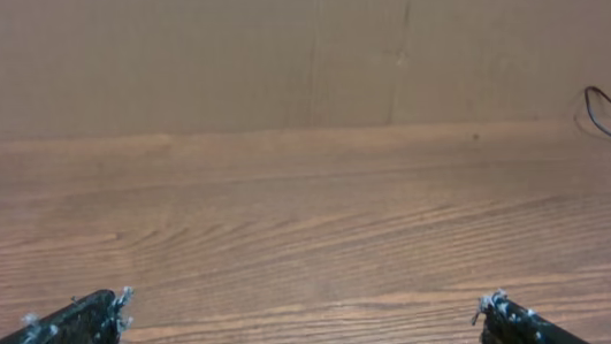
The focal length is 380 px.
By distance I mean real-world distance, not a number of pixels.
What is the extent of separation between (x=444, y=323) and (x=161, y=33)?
0.501m

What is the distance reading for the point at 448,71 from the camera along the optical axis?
25.18 inches

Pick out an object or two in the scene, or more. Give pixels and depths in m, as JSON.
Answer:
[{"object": "brown cardboard wall", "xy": [282, 43], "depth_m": 0.564}]

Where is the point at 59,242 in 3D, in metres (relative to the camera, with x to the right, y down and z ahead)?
(-0.242, 0.069, 0.364)

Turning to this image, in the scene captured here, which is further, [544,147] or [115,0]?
[544,147]

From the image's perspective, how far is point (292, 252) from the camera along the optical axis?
0.362 metres

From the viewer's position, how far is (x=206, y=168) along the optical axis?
0.502 meters

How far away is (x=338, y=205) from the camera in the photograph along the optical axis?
1.435ft

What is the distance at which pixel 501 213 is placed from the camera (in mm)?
433

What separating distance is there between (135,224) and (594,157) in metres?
0.663

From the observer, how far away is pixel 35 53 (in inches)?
20.10

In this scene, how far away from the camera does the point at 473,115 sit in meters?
0.692

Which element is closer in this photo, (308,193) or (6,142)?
(308,193)

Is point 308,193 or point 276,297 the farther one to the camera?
point 308,193

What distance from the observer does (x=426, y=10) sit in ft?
1.909

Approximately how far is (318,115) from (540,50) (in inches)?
16.10

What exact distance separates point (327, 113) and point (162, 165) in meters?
0.276

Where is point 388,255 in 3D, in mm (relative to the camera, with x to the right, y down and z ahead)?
(81, 82, 363)
